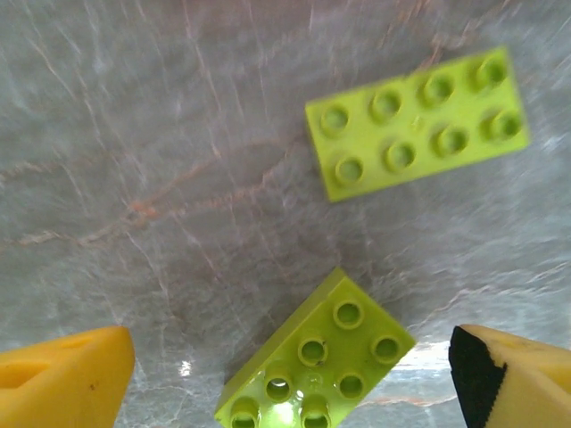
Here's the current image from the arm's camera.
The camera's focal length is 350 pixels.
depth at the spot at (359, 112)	10.8 cm
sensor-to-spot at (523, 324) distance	12.8 cm
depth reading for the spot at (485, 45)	12.5 cm
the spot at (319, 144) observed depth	11.0 cm
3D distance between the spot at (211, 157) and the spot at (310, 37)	5.6 cm
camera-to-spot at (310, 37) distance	12.7 cm
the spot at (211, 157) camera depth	13.0 cm
